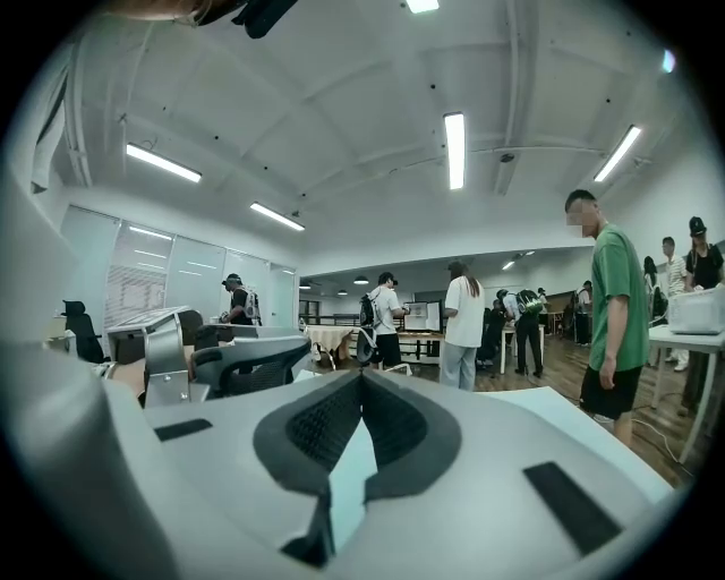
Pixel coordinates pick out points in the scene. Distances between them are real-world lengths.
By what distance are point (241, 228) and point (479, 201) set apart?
5.688 metres

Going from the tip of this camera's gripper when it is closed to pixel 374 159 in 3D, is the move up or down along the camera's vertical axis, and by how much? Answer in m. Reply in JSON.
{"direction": "up", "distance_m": 2.412}

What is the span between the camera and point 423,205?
361.7cm

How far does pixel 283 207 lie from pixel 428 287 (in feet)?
16.239

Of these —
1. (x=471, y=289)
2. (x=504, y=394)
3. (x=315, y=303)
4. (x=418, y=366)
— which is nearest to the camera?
(x=504, y=394)

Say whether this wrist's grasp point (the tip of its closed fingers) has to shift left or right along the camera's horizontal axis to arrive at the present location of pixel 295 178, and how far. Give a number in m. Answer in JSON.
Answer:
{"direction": "left", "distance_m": 1.404}

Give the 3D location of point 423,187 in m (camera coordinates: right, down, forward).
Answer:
(1.337, -2.151, 3.276)

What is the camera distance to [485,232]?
9.673 feet

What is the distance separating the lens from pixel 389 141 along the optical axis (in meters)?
2.304

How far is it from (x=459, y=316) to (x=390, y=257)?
8.582ft

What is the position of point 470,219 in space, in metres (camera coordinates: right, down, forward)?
(2.305, -1.429, 3.109)

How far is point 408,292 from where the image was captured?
5660mm

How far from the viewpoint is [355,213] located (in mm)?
4487

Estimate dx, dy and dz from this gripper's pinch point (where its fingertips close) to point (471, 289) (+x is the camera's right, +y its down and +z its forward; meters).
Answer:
(1.062, -0.030, 1.361)

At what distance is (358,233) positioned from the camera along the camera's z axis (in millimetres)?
4390

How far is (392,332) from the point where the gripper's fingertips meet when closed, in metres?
2.128

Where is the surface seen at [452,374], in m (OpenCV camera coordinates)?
(0.915, 0.877, 1.487)

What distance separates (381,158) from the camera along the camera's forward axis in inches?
105.70

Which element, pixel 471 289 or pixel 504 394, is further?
pixel 471 289

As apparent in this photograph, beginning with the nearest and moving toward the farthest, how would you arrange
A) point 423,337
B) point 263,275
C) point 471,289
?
1. point 471,289
2. point 423,337
3. point 263,275

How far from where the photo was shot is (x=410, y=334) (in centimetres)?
230.1

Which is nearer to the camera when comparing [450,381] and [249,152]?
[450,381]

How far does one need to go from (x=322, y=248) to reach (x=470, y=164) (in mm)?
4166

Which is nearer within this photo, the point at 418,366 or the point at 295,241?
the point at 418,366

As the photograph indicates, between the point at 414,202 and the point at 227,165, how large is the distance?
4.129m

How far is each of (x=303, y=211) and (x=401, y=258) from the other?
2895 millimetres

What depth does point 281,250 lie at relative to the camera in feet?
15.754
